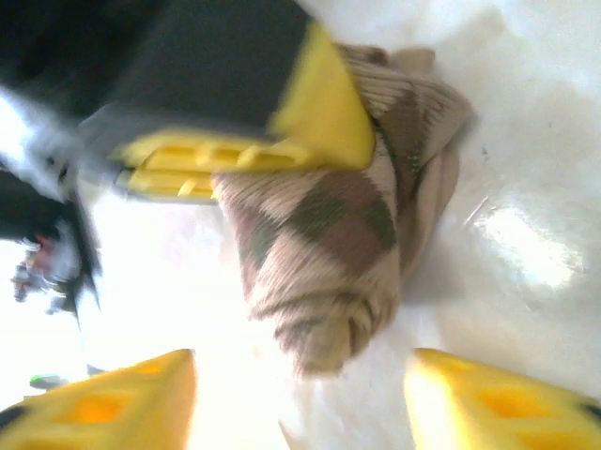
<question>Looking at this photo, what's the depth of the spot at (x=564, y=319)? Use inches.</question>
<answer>3.7 in</answer>
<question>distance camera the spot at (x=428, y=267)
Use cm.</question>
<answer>11.8 cm</answer>
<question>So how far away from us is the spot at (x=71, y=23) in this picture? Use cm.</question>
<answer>7.4 cm</answer>
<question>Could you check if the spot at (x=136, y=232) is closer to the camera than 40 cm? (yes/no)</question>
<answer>Yes</answer>
